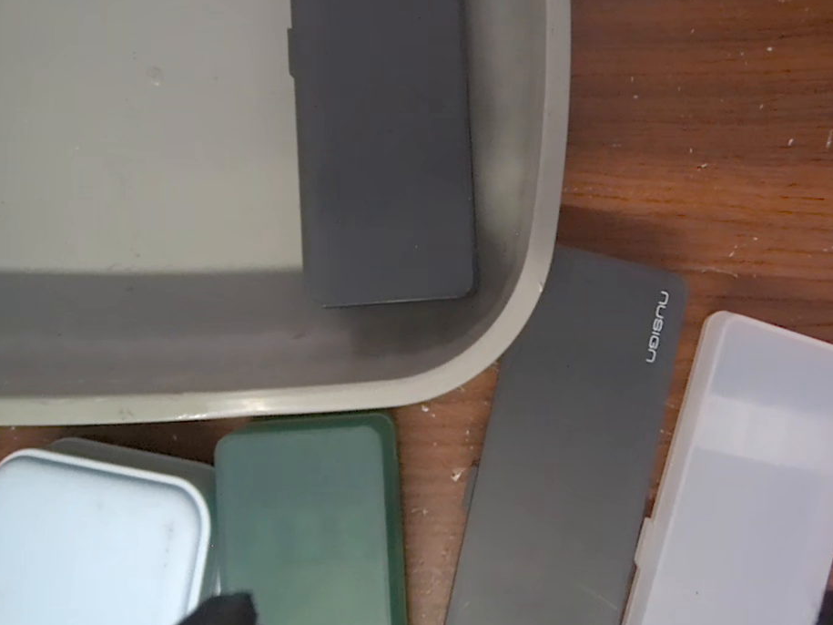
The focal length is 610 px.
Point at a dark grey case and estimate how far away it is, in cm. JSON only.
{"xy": [580, 404], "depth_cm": 24.7}
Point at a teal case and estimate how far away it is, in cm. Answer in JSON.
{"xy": [307, 498], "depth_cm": 24.4}
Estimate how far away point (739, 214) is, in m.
0.28
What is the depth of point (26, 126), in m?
0.28
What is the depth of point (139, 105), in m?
0.28
